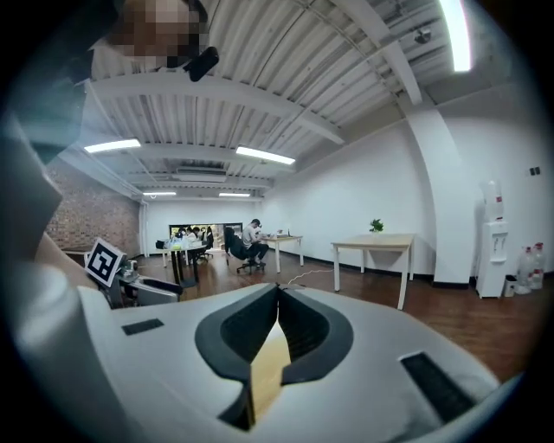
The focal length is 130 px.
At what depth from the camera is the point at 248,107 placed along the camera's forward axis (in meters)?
1.731

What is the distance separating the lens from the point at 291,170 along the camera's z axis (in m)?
3.833

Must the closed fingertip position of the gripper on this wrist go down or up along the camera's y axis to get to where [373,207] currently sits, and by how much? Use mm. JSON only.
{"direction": "up", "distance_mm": 295}

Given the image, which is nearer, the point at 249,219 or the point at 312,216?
the point at 312,216

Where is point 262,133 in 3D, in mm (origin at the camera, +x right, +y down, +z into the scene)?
(-309, -1812, 2446)

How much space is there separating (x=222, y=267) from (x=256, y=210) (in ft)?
10.644

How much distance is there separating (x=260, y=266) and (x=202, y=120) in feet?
11.292

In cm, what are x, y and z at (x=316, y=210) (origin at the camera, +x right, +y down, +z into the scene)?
(102.7, -25.2, 338.1)

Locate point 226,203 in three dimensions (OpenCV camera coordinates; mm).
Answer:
(-2207, -711, 5425)

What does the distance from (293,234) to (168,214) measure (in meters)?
4.935

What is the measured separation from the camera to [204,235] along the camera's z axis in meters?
4.428

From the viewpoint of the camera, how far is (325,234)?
3.168 m

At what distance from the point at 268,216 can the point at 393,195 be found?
178.19 inches

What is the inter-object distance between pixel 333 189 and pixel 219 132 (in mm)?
2771

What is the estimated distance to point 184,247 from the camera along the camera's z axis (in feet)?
6.199

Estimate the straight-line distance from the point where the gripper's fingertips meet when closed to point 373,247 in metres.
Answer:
1.592

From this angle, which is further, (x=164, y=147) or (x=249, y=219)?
(x=249, y=219)

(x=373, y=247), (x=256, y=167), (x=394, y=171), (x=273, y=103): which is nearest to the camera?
(x=373, y=247)

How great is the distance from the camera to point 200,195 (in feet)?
15.420

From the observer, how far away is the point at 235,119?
1.957 meters

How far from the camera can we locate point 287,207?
4.470 m

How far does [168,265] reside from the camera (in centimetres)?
329.6

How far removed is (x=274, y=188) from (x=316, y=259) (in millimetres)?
3113

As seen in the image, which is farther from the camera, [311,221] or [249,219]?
[249,219]

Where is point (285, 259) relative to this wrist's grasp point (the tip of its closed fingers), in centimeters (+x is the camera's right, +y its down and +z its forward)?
(24.6, 115.5, 385.5)

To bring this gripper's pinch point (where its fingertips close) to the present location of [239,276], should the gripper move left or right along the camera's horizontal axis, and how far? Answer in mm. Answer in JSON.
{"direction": "left", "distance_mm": 834}

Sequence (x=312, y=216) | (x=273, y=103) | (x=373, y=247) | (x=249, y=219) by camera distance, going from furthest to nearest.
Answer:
(x=249, y=219) > (x=312, y=216) > (x=273, y=103) > (x=373, y=247)
